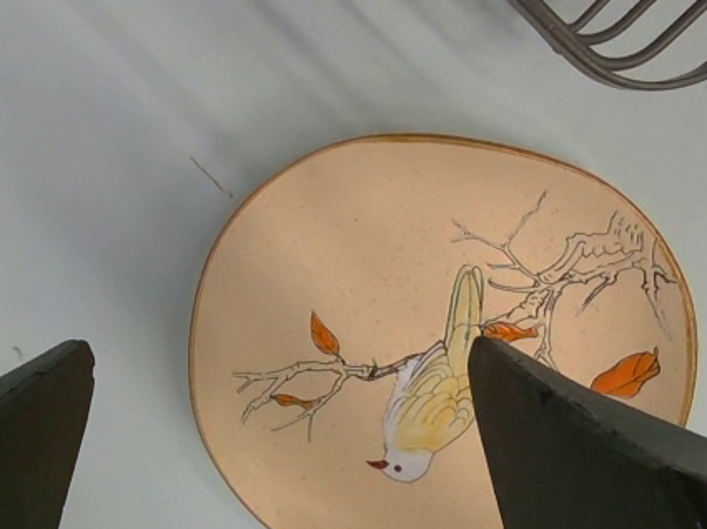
Along the gripper's pointing direction, would the beige bird-painted plate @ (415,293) lie beyond a 1.4 in advance?
yes
Sideways move to line up with the beige bird-painted plate, please.
right 2.2 in
